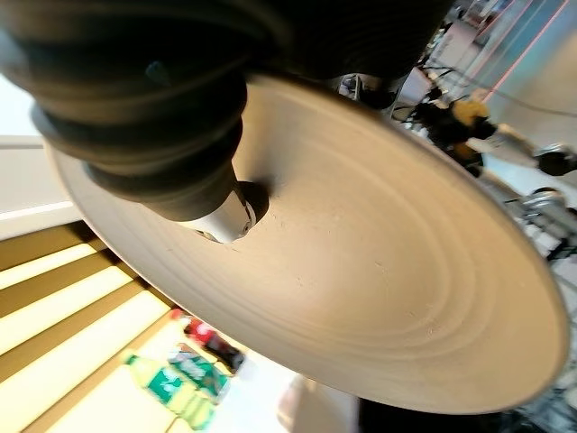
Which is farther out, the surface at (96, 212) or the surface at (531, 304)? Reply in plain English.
Farther: the surface at (96, 212)
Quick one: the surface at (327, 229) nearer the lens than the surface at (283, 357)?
Yes.
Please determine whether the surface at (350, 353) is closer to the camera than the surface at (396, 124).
No.
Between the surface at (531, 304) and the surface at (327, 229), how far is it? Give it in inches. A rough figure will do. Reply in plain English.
~3 inches
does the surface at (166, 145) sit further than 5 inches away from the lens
No.
